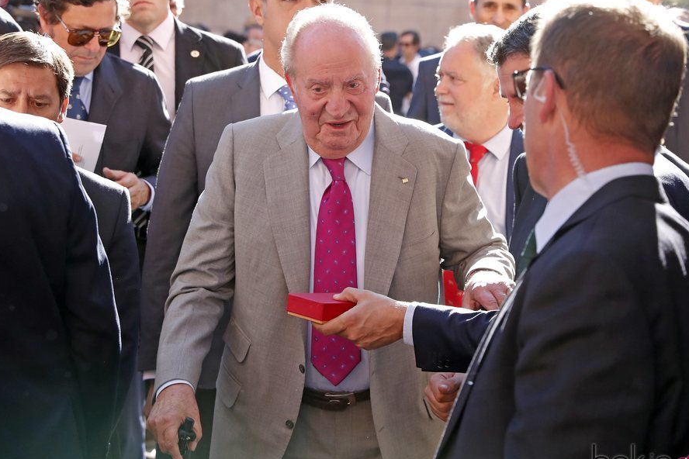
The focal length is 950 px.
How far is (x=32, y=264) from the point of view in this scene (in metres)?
2.44

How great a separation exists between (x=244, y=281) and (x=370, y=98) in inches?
28.4

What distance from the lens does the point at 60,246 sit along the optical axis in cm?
254

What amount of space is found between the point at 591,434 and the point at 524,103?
0.71 metres

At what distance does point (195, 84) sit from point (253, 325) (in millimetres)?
1433

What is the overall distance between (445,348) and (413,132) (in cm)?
93

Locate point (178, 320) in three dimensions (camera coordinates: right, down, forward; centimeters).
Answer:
(-53, 29, 302)

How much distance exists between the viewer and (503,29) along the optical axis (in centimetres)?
599

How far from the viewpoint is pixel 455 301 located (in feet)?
12.4

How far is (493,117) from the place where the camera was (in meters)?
4.45

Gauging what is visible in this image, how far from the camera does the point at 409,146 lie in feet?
10.5

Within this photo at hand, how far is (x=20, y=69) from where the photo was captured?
3603 millimetres

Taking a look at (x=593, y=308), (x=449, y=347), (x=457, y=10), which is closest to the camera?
(x=593, y=308)

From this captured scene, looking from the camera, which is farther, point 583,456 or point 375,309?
point 375,309

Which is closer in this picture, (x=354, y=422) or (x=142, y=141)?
(x=354, y=422)

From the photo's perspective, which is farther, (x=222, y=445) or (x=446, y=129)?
(x=446, y=129)

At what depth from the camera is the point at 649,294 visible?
67.5 inches

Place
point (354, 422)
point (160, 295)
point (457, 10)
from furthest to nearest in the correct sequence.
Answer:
point (457, 10) > point (160, 295) > point (354, 422)

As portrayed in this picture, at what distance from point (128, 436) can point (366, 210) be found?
184 centimetres

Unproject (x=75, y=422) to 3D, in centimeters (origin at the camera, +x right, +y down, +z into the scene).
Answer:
(-75, 54, 264)

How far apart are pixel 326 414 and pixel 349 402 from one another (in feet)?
0.30

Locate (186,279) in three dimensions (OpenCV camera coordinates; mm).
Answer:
(-513, 163, 3090)

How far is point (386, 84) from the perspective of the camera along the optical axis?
16.2 feet
